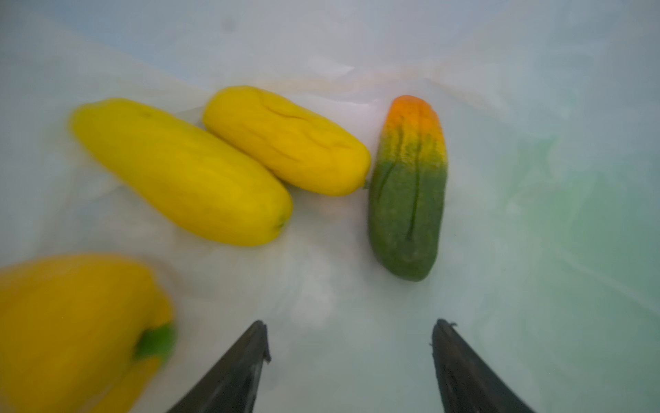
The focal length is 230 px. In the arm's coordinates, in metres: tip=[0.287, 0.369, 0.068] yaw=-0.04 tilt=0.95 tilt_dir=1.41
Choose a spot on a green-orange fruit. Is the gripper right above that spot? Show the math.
Green-orange fruit: at (407, 193)
Going straight down, the gripper lands at: (328, 332)
Offset right in the image ≈ 0.048 m
Offset up in the image ≈ 0.078 m
Image right, in the arm's axes = (cos(yaw), sin(yaw)) = (cos(-0.04), sin(-0.04)) = (0.999, -0.040)
Image up, in the arm's axes = (-sin(yaw), cos(yaw)) = (0.040, 0.999)
Move = offset right · image right + offset up · image up = 0.048 · (0.999, -0.040) + 0.078 · (0.040, 0.999) = (0.051, 0.076) m
New position = tip + move = (0.287, 0.369) + (0.051, 0.076) = (0.338, 0.445) m
Length of the move = √(0.051² + 0.076²) = 0.092 m
Lined up (within 0.02 m)? 0.092 ≥ 0.02, so no
